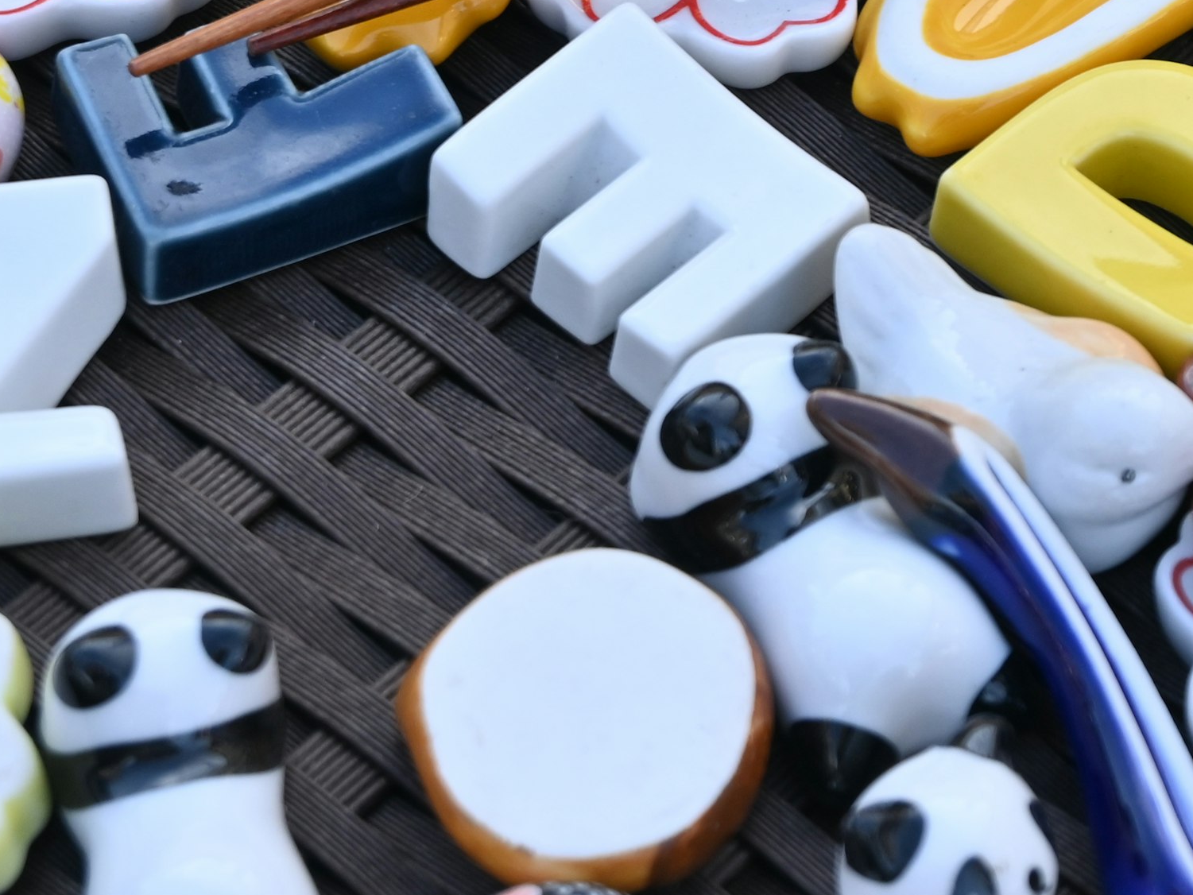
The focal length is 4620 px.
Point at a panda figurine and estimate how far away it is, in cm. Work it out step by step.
Location: (811, 560)
Opposite edges: (690, 359), (922, 749)
Size in the image = sqrt((922 - 690)^2 + (749 - 359)^2) = 454 px
Real size ≈ 4.4 cm
Depth = focal length * real size / size in the image = 4620 * 4.4 / 454 = 44.8 cm
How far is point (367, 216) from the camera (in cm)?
48.3
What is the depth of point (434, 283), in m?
0.48
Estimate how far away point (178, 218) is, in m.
0.47
